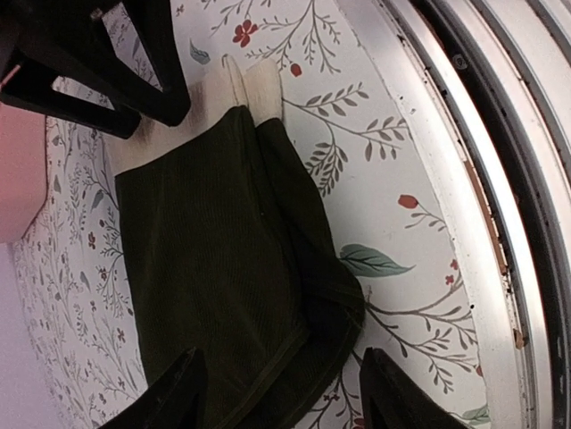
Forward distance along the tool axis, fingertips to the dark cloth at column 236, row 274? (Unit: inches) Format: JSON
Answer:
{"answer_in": 2.3}
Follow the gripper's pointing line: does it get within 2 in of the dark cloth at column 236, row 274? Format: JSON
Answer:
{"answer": true}
